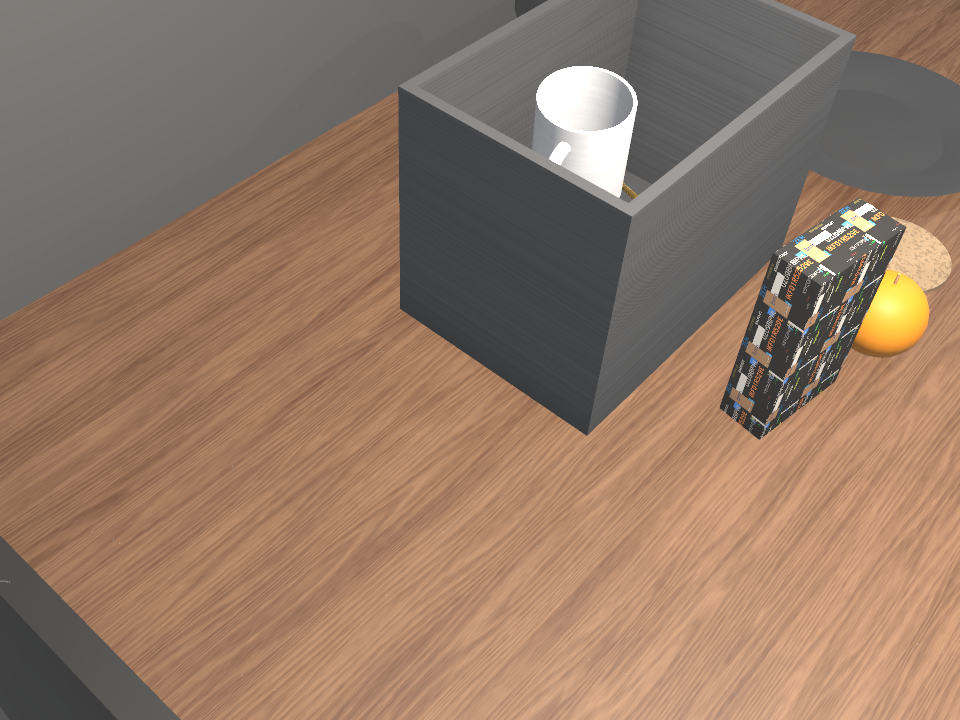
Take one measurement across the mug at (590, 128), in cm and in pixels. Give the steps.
Real span ≈ 7.1 cm
Edges: (535, 119), (631, 136)
Span in pixels = √((631 − 535)² + (136 − 119)²) = 97 px
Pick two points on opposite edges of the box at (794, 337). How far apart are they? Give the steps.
Real span ≈ 19.3 cm
Edges: (750, 432), (859, 198)
Span in pixels = √((859 − 750)² + (432 − 198)²) = 258 px
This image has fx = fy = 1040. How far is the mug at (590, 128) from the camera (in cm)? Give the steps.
Distance = focal length × real span / span in pixels = 1040 × 7.1 / 97 = 76.1 cm
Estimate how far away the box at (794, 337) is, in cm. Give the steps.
Distance = focal length × real span / span in pixels = 1040 × 19.3 / 258 = 77.8 cm
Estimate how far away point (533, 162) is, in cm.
67.6
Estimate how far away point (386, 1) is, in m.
1.290
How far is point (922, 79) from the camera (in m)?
1.144
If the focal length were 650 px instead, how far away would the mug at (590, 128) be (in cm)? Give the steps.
Distance = focal length × real span / span in pixels = 650 × 7.1 / 97 = 47.6 cm
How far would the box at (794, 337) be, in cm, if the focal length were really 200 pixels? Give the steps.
Distance = focal length × real span / span in pixels = 200 × 19.3 / 258 = 15.0 cm
